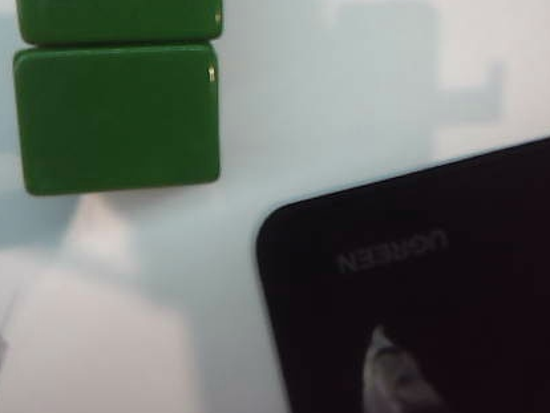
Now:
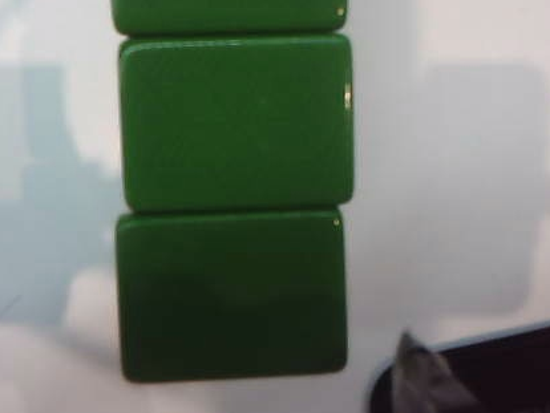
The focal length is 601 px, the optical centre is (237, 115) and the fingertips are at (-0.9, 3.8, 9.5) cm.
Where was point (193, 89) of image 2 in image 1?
out of view
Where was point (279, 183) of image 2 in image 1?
[158, 20]
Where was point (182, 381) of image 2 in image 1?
[79, 191]
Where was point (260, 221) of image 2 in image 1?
[141, 53]
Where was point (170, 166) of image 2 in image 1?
[60, 3]
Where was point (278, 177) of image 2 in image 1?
[156, 14]
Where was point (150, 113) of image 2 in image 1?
out of view
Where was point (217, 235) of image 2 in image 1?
[103, 65]
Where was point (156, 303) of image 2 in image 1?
[51, 123]
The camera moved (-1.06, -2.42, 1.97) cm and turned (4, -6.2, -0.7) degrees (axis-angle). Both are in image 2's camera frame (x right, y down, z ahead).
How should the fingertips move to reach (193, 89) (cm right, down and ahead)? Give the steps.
Same point in image 1: out of view, so can't triangulate
Depth by eye ≈ 11.0 cm
Right of the camera = (x − centre x) × depth / focal length = (193 − 237) × 11.0 / 601 = -0.8 cm
Down from the camera = (y − centre y) × depth / focal length = (89 − 115) × 11.0 / 601 = -0.5 cm
From the fingertips = (right, down, depth) − fingertips = (-0.8, -0.5, 11.0) − (-0.9, 3.8, 9.5) = (0.1, -4.3, 1.5) cm
Would closing now pinch that exact spot? no
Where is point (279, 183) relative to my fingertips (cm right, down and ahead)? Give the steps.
Same point in image 1: (158, 20)
Lens distortion: small
Without the rotation = (158, 20) rotated by (-4, 6.2, 0.7) degrees = (225, 63)
Parallax in y = 63 − 183 = -120 px
Pixels from centre = 63 − 115 = -52 px
Depth = (focal length × move down − pixels from centre × move ahead) / parallax = (601 × (-2.42) − (-52) × 1.97) / (-120) = (-1454.42 − (-102.44)) / (-120) = -1351.98 / (-120) = 11.3 cm
Right of the camera = (x − centre x) × depth / focal length = (279 − 237) × 11.3 / 601 = 0.8 cm
Down from the camera = (y − centre y) × depth / focal length = (183 − 115) × 11.3 / 601 = 1.3 cm
From the fingertips = (right, down, depth) − fingertips = (0.8, 1.3, 11.3) − (-0.9, 3.8, 9.5) = (1.7, -2.5, 1.8) cm
Would closing now pinch that exact spot? no
